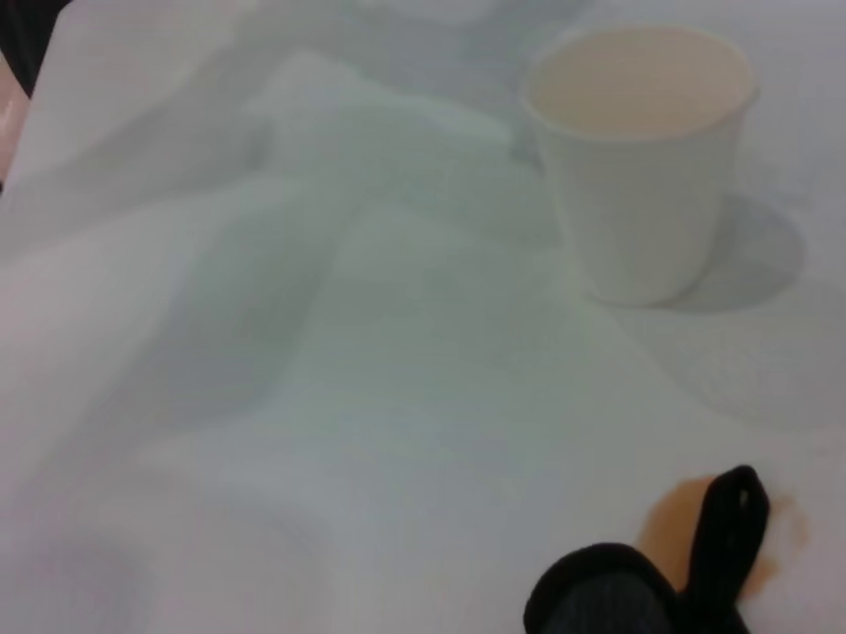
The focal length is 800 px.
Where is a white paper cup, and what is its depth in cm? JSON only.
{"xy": [639, 108], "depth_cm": 29.0}
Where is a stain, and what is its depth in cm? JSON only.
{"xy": [665, 540], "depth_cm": 24.0}
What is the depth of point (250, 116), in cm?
46.4
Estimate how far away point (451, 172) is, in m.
0.39
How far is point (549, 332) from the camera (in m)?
0.31
